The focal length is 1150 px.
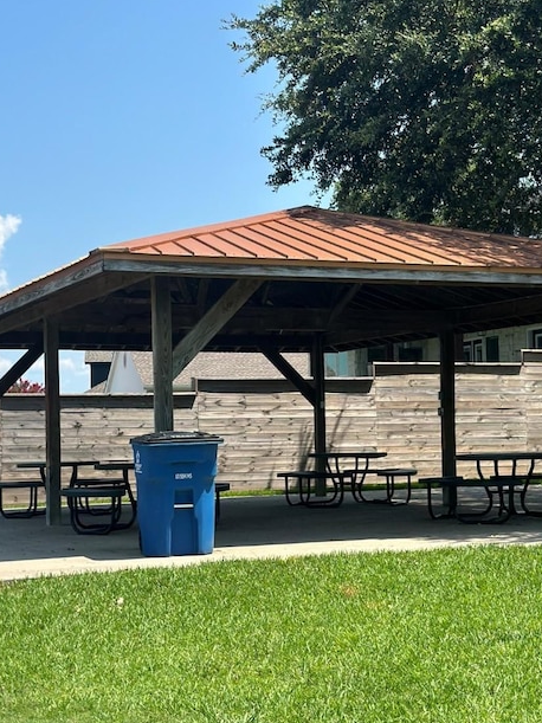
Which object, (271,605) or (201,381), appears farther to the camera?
(201,381)

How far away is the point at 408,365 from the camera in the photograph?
20.6 m

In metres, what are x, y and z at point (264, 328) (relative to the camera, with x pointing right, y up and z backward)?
(-0.09, 0.46, -15.87)

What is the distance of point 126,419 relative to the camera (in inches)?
740

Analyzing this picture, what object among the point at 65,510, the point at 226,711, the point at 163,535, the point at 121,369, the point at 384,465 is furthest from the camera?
the point at 121,369

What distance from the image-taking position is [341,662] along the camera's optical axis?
582 centimetres

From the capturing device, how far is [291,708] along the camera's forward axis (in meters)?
5.08

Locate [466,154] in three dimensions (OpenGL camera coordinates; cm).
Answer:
(345, 365, -2025)

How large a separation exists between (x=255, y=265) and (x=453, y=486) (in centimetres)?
494

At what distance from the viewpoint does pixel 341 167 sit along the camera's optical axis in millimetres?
23427

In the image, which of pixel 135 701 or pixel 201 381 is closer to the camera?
pixel 135 701

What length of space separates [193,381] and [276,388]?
1426 mm

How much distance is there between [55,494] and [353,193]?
11184 millimetres

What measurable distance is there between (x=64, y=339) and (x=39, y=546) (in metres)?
6.19

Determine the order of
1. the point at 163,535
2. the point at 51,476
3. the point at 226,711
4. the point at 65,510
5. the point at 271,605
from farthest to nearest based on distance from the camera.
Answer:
the point at 65,510, the point at 51,476, the point at 163,535, the point at 271,605, the point at 226,711

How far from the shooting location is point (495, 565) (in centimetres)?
895

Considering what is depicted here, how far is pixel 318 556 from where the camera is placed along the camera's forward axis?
9.82 meters

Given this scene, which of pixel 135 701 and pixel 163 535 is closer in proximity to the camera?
pixel 135 701

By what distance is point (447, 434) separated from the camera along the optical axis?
15.9 meters

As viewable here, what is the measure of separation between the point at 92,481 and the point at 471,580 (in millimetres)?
6841

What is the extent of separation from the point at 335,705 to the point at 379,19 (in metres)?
17.6

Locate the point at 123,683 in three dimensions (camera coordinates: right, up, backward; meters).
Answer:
(-0.72, -1.58, -5.64)

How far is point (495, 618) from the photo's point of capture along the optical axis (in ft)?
22.3
